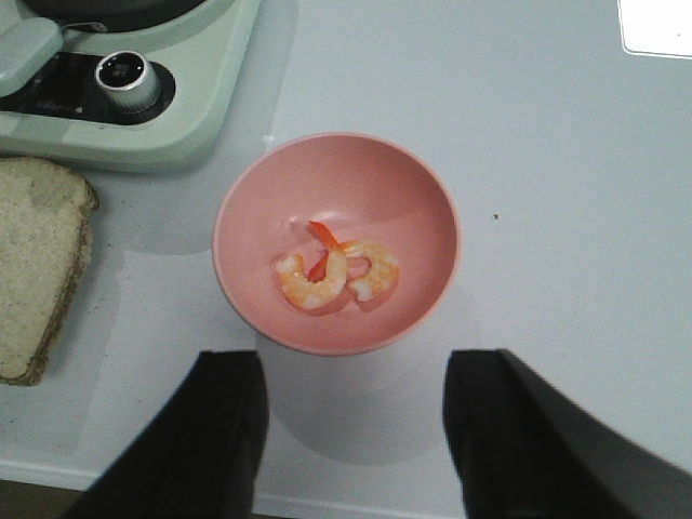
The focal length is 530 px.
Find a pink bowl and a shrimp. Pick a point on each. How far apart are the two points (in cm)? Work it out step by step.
Pink bowl: pixel (354, 183), depth: about 33.4 cm
Shrimp: pixel (381, 276), depth: about 32.2 cm
Gap in the image plane: about 6.0 cm
Depth gap = 33.4 - 32.2 = 1.2 cm
Distance = sqrt(gap in the image plane^2 + depth gap^2) = sqrt(6.0^2 + 1.2^2) = 6.1 cm
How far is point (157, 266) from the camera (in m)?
0.347
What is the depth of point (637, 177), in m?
0.367
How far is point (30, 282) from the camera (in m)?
0.308
